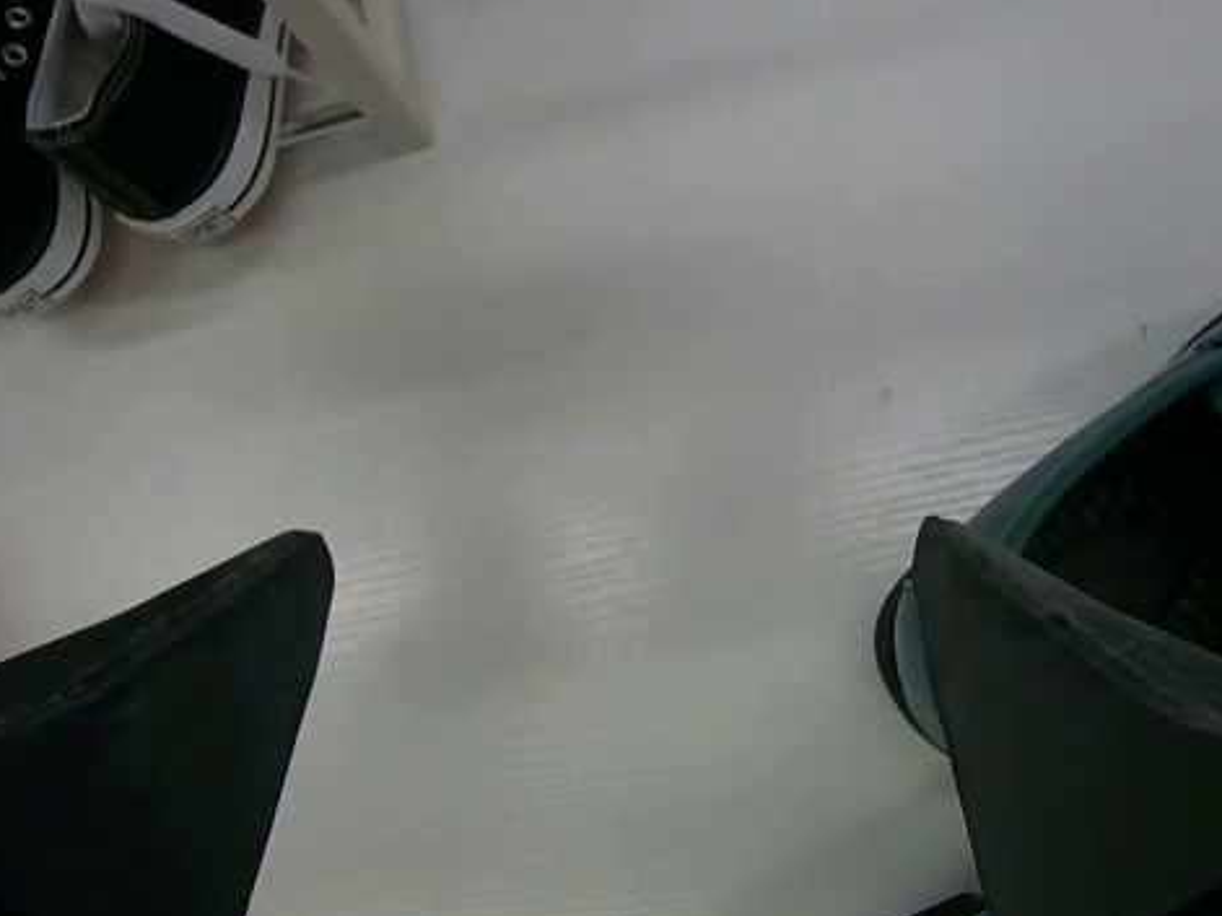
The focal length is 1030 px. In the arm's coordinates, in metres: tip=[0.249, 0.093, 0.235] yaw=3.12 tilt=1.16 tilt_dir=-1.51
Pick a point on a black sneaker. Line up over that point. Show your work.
Black sneaker: pixel (162, 76)
Where the gripper would land: (755, 645)
Offset right in the picture ~ -0.182 m
Offset up in the picture ~ 0.182 m
Picture right, in the arm's axes = (cos(yaw), sin(yaw)) = (cos(3.12), sin(3.12)) = (-1.000, 0.022)
Picture up, in the arm's axes = (-sin(yaw), cos(yaw)) = (-0.022, -1.000)
Move = offset right * picture right + offset up * picture up = -0.182 * (-1.000, 0.022) + 0.182 * (-0.022, -1.000) = (0.178, -0.186) m
Goal = tip + move = (0.249, 0.093) + (0.178, -0.186) = (0.427, -0.093) m
Length of the move = sqrt(0.178**2 + (-0.186)**2) = 0.257 m
Lined up already (within 0.02 m)? 0.257 >= 0.02, so no
